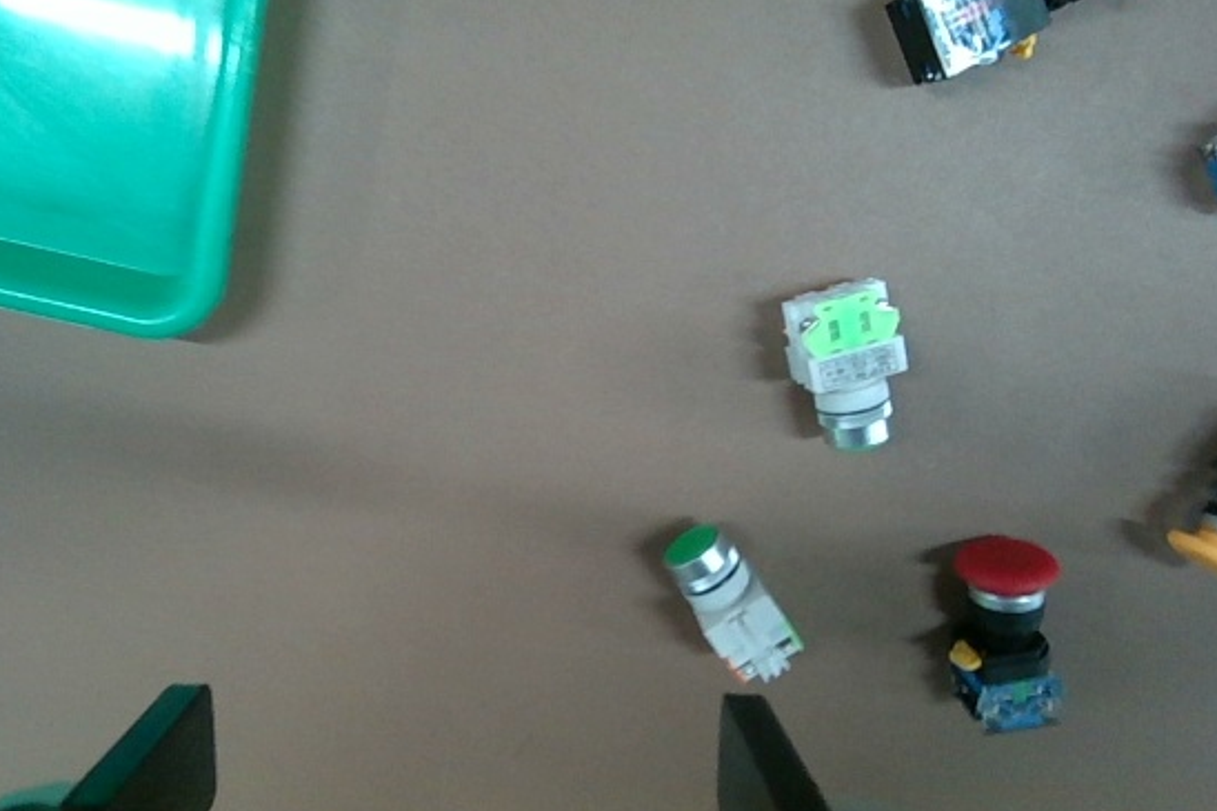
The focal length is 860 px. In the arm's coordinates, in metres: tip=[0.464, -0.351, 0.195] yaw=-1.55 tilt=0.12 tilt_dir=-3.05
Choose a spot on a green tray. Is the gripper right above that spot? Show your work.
Green tray: pixel (34, 43)
Going straight down, the gripper lands at: (493, 465)
Gap right in the picture: about -0.167 m
Gap up in the picture: about 0.169 m
Picture right, in the arm's axes = (cos(yaw), sin(yaw)) = (cos(-1.55), sin(-1.55)) = (0.021, -1.000)
Picture up, in the arm's axes = (-sin(yaw), cos(yaw)) = (1.000, 0.021)
Move = gap right * picture right + gap up * picture up = -0.167 * (0.021, -1.000) + 0.169 * (1.000, 0.021) = (0.165, 0.171) m
New position = tip + move = (0.464, -0.351) + (0.165, 0.171) = (0.629, -0.180) m
Distance to move = sqrt(0.165^2 + 0.171^2) = 0.238 m
Lined up (within 0.02 m)? 0.238 >= 0.02, so no
